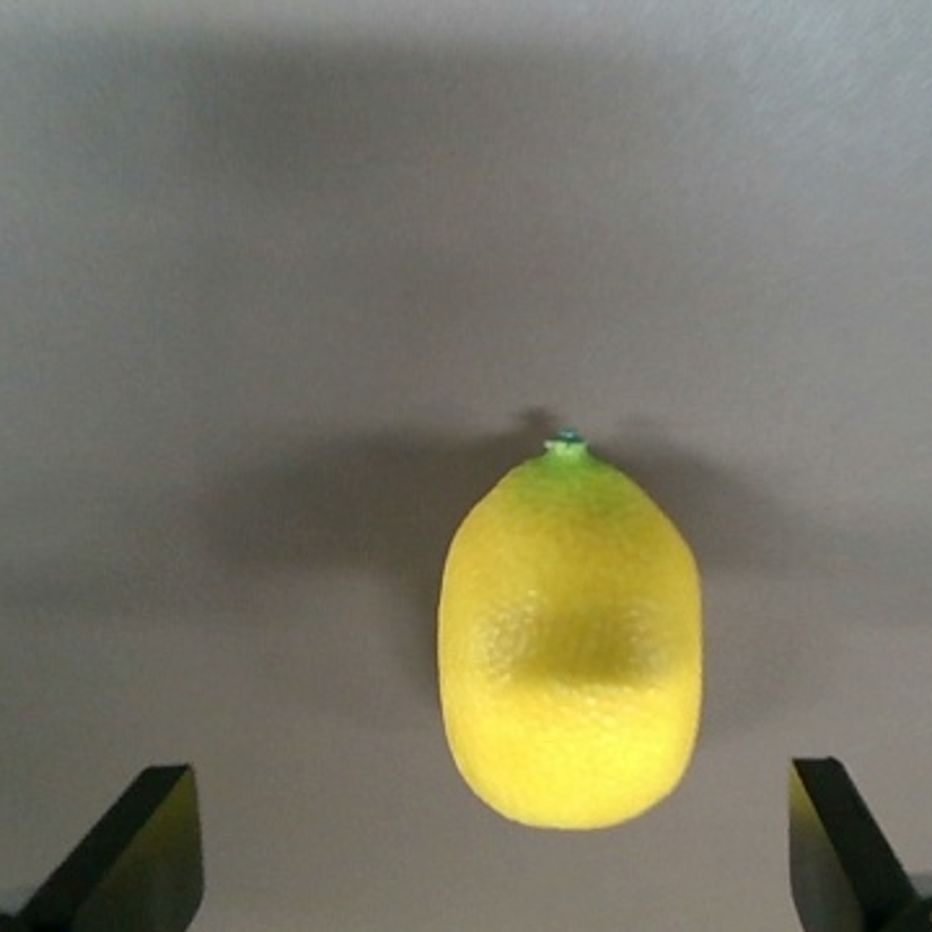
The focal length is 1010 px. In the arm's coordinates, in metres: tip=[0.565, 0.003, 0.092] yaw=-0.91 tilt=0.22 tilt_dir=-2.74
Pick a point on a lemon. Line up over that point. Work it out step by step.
Lemon: pixel (570, 638)
Spot straight below the gripper: (518, 640)
Error right in the picture ≈ 0.011 m
Error up in the picture ≈ 0.001 m
Picture right, in the arm's axes = (cos(yaw), sin(yaw)) = (cos(-0.91), sin(-0.91)) = (0.614, -0.790)
Picture up, in the arm's axes = (-sin(yaw), cos(yaw)) = (0.790, 0.614)
Move = error right × picture right + error up × picture up = 0.011 × (0.614, -0.790) + 0.001 × (0.790, 0.614) = (0.008, -0.008) m
Target = tip + move = (0.565, 0.003) + (0.008, -0.008) = (0.573, -0.005) m
Length of the move = √(0.008² + (-0.008)²) = 0.011 m
Already lined up (within 0.02 m)? 0.011 < 0.02, so yes
